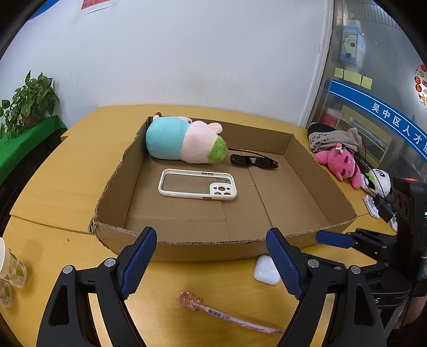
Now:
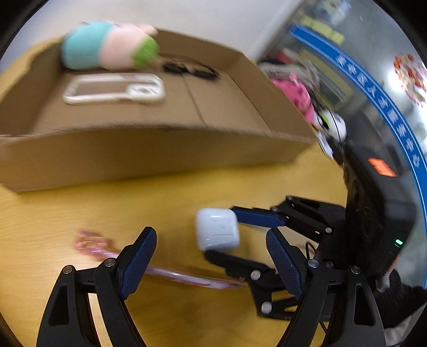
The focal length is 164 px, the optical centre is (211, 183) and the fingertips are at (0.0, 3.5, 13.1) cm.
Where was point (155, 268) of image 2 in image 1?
[229, 316]
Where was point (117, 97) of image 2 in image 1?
[201, 195]
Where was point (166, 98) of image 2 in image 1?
[238, 195]
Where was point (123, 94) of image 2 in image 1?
[206, 194]
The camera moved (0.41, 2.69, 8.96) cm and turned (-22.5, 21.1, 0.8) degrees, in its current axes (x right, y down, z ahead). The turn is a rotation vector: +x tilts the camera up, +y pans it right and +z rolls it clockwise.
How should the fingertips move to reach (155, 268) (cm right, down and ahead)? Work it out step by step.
Match in image 1: (229, 316)
Lens distortion: too large to triangulate
Estimated depth ≈ 11.5 cm
Right of the camera ≈ -4.5 cm
Down from the camera ≈ 6.8 cm
Offset = (right, down, depth) - fingertips = (-4.5, 6.8, 11.5) - (0.0, 3.5, 13.1) = (-4.5, 3.3, -1.6) cm
If I closed now, would that point be between the fingertips? no
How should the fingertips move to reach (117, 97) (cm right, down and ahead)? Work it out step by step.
Match in image 1: (201, 195)
Lens distortion: too large to triangulate
Estimated depth ≈ 17.7 cm
Right of the camera ≈ -12.9 cm
Down from the camera ≈ -11.9 cm
Offset = (right, down, depth) - fingertips = (-12.9, -11.9, 17.7) - (0.0, 3.5, 13.1) = (-12.9, -15.4, 4.6) cm
If I closed now, would that point be between the fingertips? no
